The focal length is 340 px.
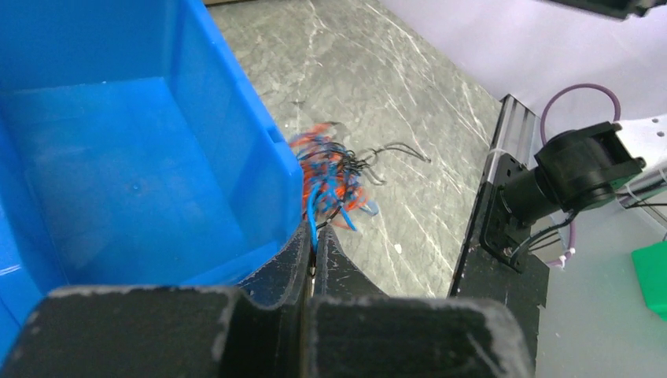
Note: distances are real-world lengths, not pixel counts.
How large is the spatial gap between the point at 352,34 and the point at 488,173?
298mm

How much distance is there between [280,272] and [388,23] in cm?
60.6

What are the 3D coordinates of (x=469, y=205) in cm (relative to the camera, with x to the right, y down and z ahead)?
(18.4, 2.0, 45.3)

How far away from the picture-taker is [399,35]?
592mm

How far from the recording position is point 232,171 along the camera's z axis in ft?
0.909

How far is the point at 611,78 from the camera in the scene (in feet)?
1.861

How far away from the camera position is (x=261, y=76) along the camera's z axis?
399 millimetres

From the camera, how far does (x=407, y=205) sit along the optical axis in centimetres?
40.3

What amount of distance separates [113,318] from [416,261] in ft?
1.182

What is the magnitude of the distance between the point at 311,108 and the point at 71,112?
0.234m

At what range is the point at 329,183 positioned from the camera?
1.166 feet

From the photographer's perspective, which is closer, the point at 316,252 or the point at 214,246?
the point at 316,252

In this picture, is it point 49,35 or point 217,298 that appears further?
point 49,35

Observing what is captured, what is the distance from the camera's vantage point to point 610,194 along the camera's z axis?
0.361 meters

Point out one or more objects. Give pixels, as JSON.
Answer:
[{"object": "cables", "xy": [333, 168]}]

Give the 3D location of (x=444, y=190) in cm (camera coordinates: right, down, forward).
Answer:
(14.6, -0.1, 44.5)

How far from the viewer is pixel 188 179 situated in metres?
0.298
